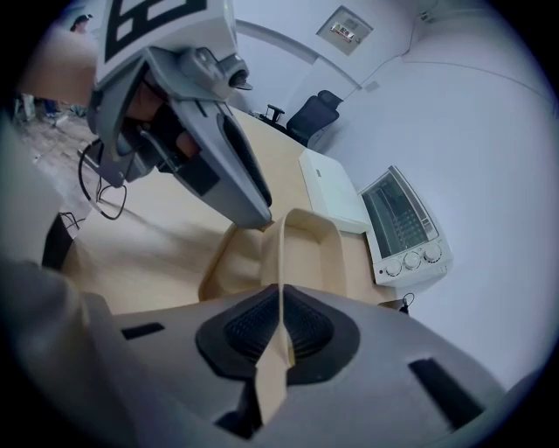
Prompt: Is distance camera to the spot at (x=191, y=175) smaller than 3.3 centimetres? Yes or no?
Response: no

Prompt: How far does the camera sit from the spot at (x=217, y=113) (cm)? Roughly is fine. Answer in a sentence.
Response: The depth of the spot at (x=217, y=113) is 8 centimetres.

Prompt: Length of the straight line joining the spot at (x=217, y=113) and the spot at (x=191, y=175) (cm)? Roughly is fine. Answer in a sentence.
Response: A straight line from the spot at (x=217, y=113) to the spot at (x=191, y=175) would be 6 centimetres long.

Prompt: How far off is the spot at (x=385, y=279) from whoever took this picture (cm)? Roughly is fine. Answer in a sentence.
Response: The estimated depth of the spot at (x=385, y=279) from the camera is 33 centimetres.

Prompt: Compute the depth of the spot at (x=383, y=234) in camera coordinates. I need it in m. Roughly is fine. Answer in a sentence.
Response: Seen from the camera, the spot at (x=383, y=234) lies at a depth of 0.41 metres.

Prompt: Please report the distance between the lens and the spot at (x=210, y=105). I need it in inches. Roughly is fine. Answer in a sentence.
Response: The spot at (x=210, y=105) is at a depth of 3 inches.

